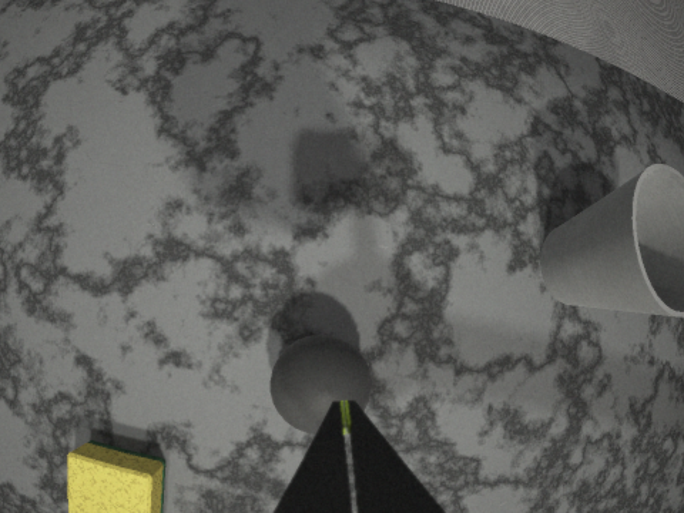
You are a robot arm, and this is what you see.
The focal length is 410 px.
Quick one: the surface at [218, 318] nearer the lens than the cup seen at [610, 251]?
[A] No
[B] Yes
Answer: A
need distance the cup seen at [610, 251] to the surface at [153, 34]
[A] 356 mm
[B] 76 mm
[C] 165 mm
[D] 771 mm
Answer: A
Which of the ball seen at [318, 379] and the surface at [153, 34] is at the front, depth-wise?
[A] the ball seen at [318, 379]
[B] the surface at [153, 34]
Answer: A
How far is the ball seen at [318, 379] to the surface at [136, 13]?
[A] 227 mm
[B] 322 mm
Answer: B
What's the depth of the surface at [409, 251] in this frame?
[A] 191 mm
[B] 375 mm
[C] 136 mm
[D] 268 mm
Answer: D
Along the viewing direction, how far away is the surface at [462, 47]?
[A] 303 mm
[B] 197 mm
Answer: A
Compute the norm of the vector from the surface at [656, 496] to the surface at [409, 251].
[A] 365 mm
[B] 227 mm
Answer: A
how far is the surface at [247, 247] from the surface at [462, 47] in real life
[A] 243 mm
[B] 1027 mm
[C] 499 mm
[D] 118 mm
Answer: A
